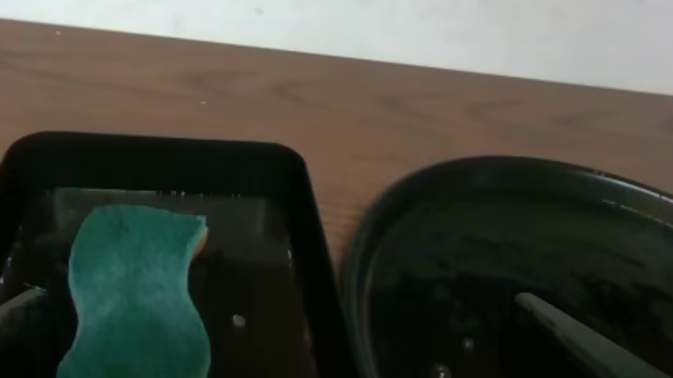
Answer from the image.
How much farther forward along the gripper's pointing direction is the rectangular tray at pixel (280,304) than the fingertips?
158 millimetres more.
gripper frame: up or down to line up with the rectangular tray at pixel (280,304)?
The gripper should go down.
